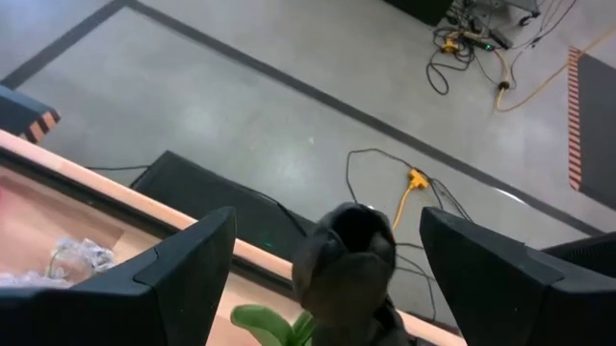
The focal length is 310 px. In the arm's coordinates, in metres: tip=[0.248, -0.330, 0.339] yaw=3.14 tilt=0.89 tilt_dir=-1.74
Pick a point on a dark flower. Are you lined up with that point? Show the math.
Dark flower: pixel (346, 258)
Where the gripper would land, going straight down: (336, 223)
Error right in the image ≈ -0.002 m
Error up in the image ≈ -0.016 m
Image right, in the arm's axes = (cos(yaw), sin(yaw)) = (cos(3.14), sin(3.14)) = (-1.000, 0.002)
Image up, in the arm's axes = (-sin(yaw), cos(yaw)) = (-0.002, -1.000)
Move = error right × image right + error up × image up = -0.002 × (-1.000, 0.002) + (-0.016) × (-0.002, -1.000) = (0.002, 0.016) m
New position = tip + move = (0.248, -0.330) + (0.002, 0.016) = (0.250, -0.314) m
Length of the move = √(0.002² + 0.016²) = 0.016 m
Lined up (within 0.02 m)? 0.016 < 0.02, so yes
